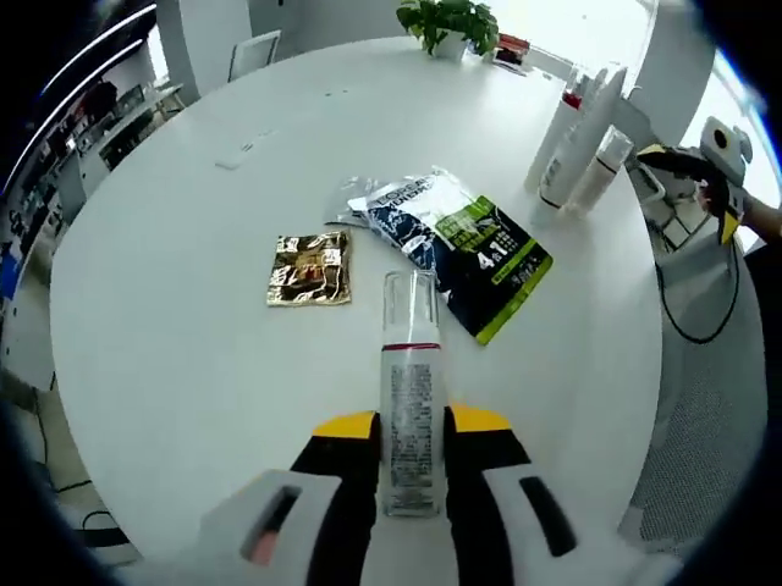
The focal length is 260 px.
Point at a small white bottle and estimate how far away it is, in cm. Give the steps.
Pixel: (411, 369)
Endpoints: (381, 393), (445, 393)
Span in pixels = 445 - 381 = 64 px
Real span: about 2.7 cm
Depth = focal length * real span / span in pixels = 260 * 2.7 / 64 = 11.0 cm
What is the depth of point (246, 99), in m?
0.388
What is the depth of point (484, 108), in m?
0.376
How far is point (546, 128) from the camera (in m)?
0.377
